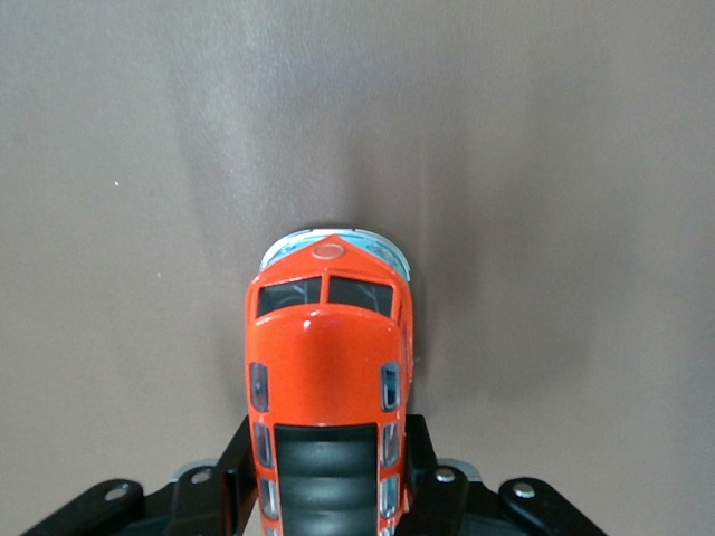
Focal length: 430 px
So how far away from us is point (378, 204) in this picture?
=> 15 centimetres
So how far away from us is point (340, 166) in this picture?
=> 15 centimetres
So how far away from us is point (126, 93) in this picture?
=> 14 centimetres
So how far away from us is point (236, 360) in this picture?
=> 17 centimetres
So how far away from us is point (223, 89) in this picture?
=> 14 centimetres
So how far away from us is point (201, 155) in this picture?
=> 15 centimetres
